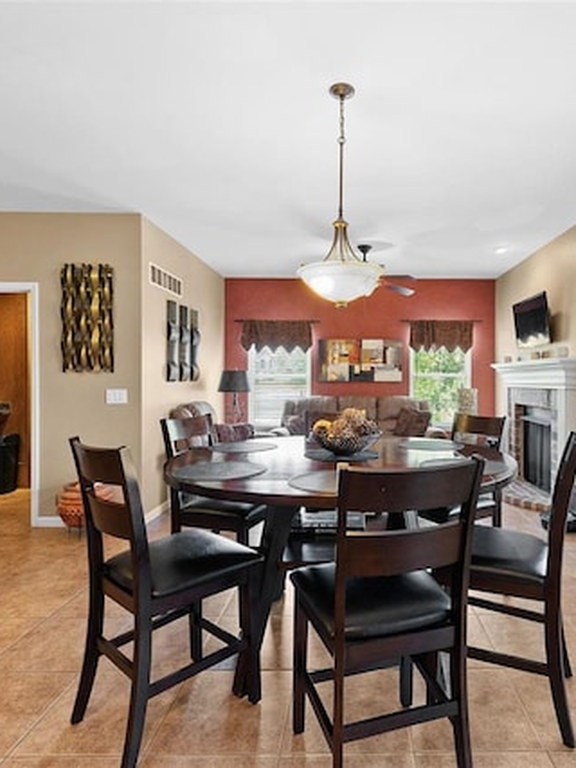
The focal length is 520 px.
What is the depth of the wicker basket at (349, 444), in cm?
235.2
